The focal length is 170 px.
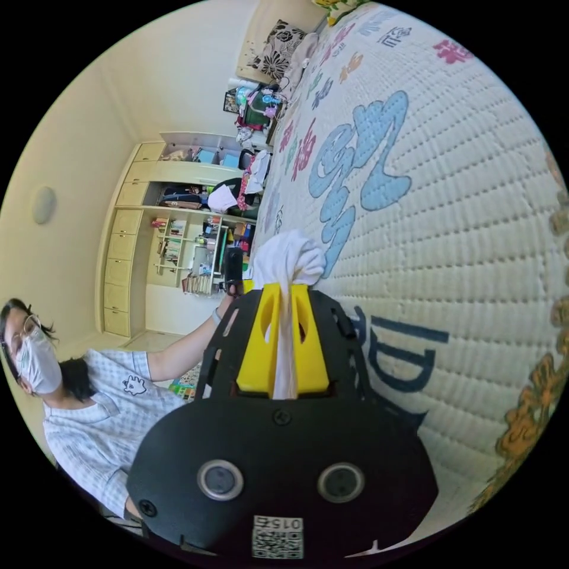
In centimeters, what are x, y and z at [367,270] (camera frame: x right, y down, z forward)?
(4.0, -0.9, 7.7)

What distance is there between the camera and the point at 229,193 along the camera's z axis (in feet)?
4.399

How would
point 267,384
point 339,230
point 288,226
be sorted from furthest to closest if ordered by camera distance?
point 288,226 → point 339,230 → point 267,384

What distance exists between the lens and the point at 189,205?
66.23 inches

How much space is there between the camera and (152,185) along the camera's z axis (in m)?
1.558

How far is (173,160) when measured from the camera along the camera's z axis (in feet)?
4.967

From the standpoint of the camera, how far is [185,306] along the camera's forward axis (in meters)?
2.210

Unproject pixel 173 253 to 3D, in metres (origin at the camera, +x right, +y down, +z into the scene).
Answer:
(-1.560, -0.498, 1.983)

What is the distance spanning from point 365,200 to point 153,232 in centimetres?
286.0

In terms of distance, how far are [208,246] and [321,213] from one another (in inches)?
80.96

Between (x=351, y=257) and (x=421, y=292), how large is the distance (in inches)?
1.89

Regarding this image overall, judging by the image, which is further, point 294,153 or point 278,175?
point 278,175

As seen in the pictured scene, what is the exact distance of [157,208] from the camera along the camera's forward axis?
1582 millimetres

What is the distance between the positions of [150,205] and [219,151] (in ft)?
3.900

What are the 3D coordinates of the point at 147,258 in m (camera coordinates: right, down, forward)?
(-2.037, -0.446, 1.921)

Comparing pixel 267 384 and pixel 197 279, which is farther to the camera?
pixel 197 279

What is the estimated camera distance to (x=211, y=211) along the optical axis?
6.149 feet

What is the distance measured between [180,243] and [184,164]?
1.076m

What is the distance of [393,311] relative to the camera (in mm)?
59

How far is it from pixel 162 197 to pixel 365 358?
105.50 inches

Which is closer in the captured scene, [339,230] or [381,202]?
[381,202]

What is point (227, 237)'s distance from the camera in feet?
6.760

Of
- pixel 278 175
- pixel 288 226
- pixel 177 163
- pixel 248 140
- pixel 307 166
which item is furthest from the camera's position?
pixel 177 163
